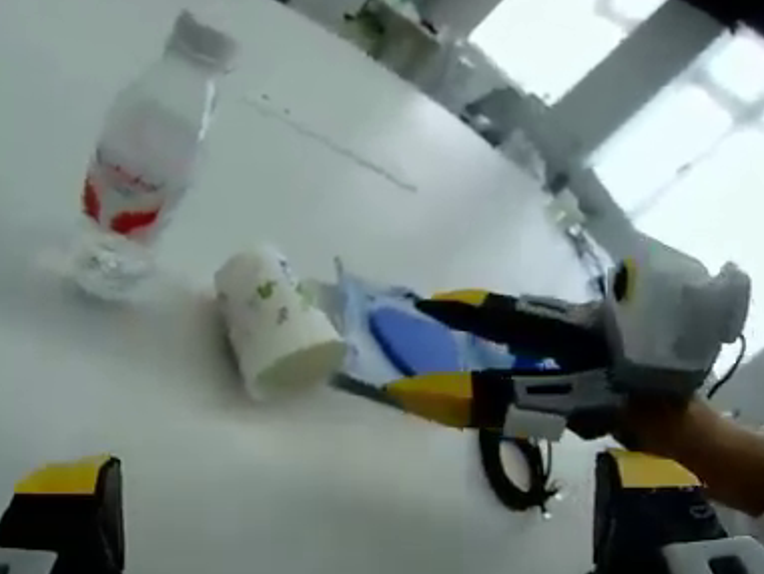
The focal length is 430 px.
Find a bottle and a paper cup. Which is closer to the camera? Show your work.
Bottle: at (157, 117), depth ≈ 15.7 cm
Paper cup: at (287, 346), depth ≈ 23.4 cm
Depths: 15.7 < 23.4
Closer: bottle
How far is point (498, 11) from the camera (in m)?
3.69
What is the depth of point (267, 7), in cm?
79.1
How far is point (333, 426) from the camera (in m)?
0.29
